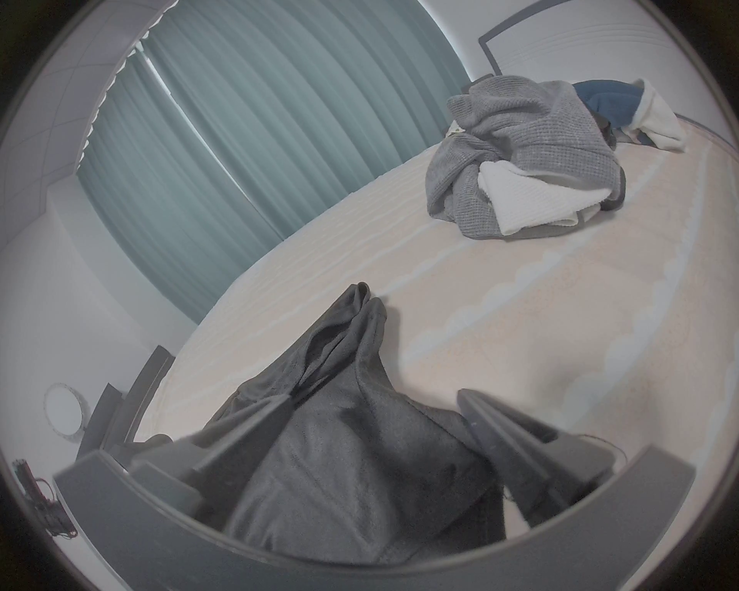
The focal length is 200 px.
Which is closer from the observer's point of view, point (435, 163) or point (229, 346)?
point (435, 163)

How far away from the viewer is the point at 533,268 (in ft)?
0.374

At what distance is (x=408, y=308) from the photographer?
6.13 inches

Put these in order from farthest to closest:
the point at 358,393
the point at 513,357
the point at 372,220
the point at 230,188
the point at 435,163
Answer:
the point at 230,188 → the point at 372,220 → the point at 435,163 → the point at 358,393 → the point at 513,357

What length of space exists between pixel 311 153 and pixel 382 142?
449mm

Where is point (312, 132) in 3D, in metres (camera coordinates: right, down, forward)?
(-0.344, -0.999, 0.985)

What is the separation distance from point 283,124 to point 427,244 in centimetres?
136.7

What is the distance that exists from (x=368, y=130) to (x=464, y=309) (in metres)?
1.348

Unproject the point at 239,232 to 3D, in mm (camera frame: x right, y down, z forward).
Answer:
(-986, -482, 1324)

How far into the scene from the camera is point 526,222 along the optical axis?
120 millimetres

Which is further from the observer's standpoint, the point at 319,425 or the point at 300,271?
the point at 300,271

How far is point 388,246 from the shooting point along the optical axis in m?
0.255

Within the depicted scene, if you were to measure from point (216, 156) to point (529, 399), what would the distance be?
1.748 m

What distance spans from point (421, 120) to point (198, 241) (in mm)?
1912

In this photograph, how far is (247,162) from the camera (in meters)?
1.039

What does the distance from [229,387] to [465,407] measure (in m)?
0.283

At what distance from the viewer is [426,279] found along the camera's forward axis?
16.8 centimetres

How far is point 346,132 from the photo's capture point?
3.293ft

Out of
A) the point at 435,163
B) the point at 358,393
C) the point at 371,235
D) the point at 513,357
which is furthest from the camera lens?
the point at 371,235

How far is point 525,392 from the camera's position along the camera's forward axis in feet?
0.239

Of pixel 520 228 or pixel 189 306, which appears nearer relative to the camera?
pixel 520 228

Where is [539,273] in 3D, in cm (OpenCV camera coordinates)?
(11.5, -1.5, 10.8)

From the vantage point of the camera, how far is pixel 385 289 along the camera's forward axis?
0.191m
